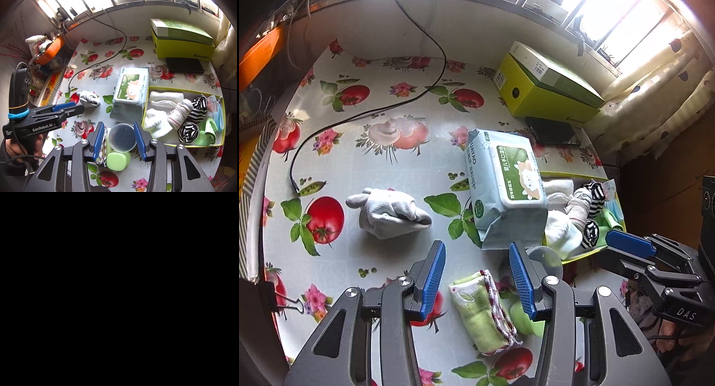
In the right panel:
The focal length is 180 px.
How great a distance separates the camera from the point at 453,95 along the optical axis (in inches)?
13.40

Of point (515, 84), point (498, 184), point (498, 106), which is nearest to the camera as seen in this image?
point (498, 184)

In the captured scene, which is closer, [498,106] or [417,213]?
[417,213]

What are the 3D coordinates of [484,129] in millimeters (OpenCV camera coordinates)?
(17, -134, 331)

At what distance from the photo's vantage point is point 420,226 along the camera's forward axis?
20.7cm

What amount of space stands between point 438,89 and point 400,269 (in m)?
0.349

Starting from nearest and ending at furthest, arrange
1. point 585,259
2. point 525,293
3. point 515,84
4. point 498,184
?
1. point 525,293
2. point 498,184
3. point 585,259
4. point 515,84

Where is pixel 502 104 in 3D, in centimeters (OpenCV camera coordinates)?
(6.0, -21.9, 37.9)

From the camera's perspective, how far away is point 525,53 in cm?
28.2

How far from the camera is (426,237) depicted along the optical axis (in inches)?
9.05

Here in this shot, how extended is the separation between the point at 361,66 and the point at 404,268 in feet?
1.494

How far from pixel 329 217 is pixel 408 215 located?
12.8 cm

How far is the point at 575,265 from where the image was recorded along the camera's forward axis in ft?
0.953

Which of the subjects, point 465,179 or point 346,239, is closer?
point 346,239

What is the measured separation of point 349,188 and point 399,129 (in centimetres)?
12.9

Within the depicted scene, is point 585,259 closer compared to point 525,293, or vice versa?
point 525,293

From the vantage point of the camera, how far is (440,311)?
0.201 meters

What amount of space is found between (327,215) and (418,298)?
21.7 cm

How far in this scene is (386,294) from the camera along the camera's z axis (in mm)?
66

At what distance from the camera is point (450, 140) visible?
294 millimetres

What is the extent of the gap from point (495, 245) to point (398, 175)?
16.6cm

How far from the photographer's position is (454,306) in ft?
0.684

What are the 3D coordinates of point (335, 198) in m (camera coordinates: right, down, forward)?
(-0.198, -0.001, 0.202)
